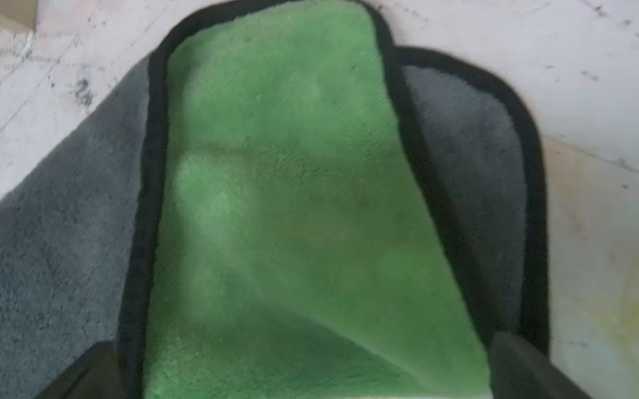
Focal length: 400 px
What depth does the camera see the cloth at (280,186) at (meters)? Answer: 0.150 m
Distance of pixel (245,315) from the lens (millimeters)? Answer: 146 mm
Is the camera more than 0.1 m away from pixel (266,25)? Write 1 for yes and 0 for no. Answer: 1
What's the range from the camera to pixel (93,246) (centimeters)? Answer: 14.3 cm
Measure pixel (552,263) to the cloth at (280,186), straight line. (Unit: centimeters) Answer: 10.5 cm
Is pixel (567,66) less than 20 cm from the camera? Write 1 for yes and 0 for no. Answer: 1
